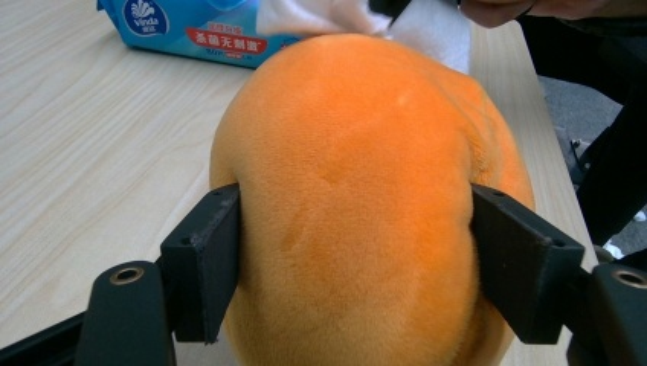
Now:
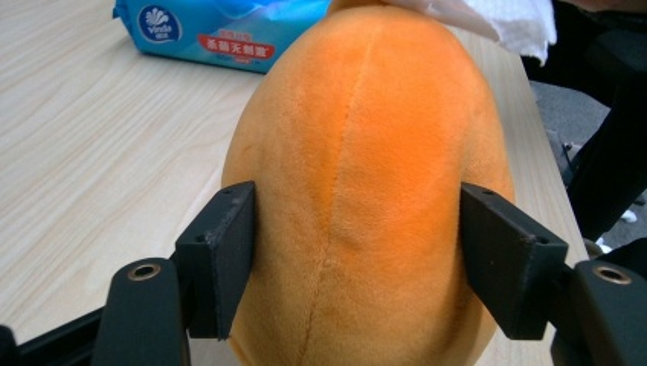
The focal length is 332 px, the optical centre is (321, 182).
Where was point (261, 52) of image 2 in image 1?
[253, 46]
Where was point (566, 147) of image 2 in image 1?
[574, 144]
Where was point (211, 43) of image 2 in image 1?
[200, 37]
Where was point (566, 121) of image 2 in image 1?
[575, 117]
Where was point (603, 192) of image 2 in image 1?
[614, 194]
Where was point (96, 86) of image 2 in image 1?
[80, 82]
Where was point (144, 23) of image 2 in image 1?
[129, 16]
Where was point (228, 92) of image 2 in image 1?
[217, 88]
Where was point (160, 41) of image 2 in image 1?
[147, 35]
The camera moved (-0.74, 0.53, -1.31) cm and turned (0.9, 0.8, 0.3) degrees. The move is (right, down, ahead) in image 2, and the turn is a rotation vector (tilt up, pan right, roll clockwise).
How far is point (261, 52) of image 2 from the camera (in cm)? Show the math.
Same point in image 1: (253, 46)
Lens distortion: small
With the camera's turn undone = (253, 46) rotated by (-0.9, -0.8, -0.3) degrees = (248, 52)
Disparity in x = 248 - 261 = -13 px
Pixels from centre = 248 - 321 = -73 px
Depth = (focal length * move right - pixels from centre * move ahead) / disparity = (332 * (-0.74) - (-73) * (-1.31)) / (-13) = (-245.68 - 95.63) / (-13) = -341.31 / (-13) = 26.3 cm
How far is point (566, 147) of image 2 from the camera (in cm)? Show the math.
Same point in image 1: (574, 144)
Lens distortion: small
With the camera's turn undone = (574, 144) rotated by (-0.9, -0.8, -0.3) degrees = (566, 148)
Disparity in y = 148 - 147 = 1 px, too small to triangulate
Depth: about 124.6 cm
